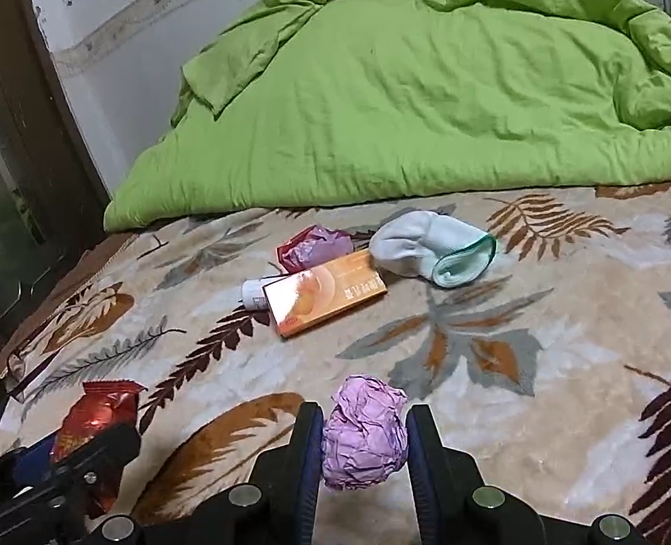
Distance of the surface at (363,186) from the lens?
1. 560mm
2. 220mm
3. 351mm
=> 1.
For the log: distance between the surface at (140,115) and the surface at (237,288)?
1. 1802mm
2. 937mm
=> 2.
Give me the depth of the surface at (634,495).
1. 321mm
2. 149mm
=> 2.
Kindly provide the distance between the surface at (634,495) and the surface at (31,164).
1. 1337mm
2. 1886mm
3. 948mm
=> 1.
